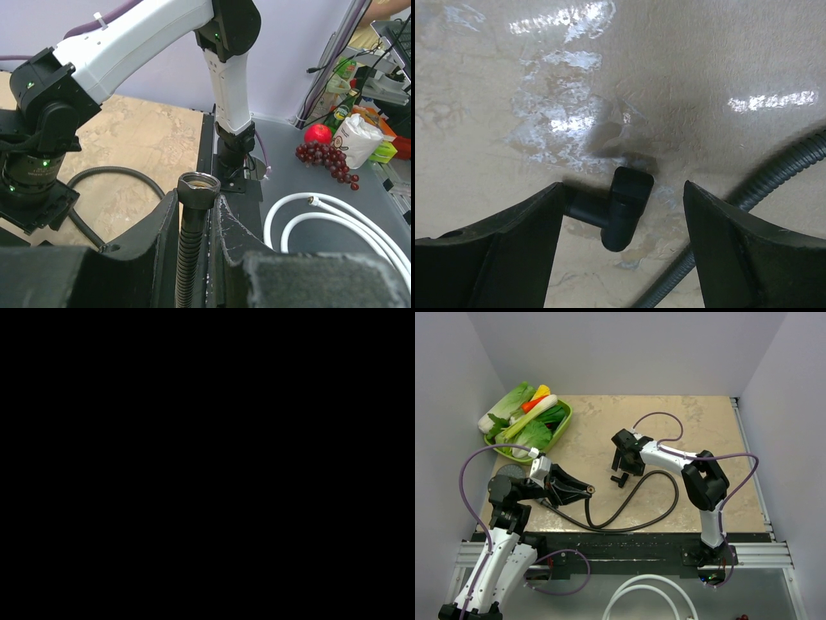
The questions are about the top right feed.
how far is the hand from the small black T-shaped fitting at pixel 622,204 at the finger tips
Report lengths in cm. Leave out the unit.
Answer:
1.0
